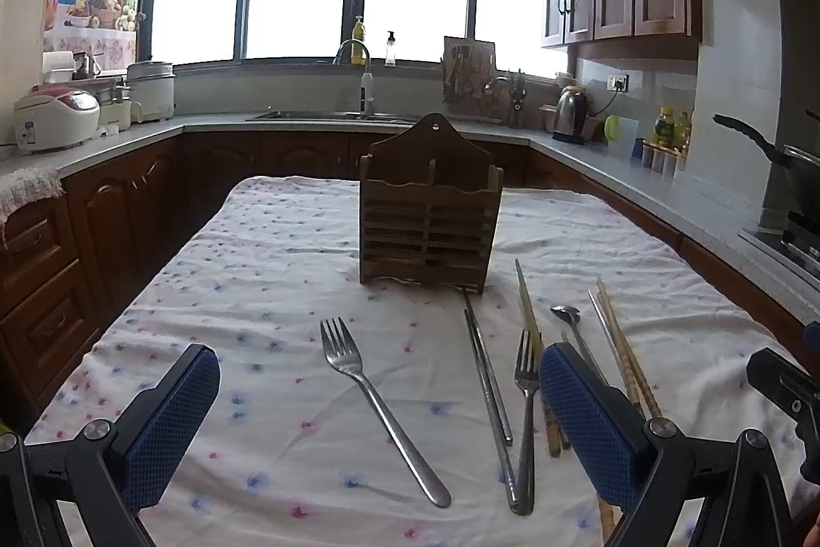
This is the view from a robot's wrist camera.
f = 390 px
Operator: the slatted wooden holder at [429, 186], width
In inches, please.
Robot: 5.6 in wide.
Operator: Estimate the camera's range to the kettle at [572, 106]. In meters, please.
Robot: It's roughly 1.415 m from the lens.
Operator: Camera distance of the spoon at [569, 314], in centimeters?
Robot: 36.8 cm from the camera.
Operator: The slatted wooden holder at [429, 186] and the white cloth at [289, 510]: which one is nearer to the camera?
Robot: The white cloth is nearer.
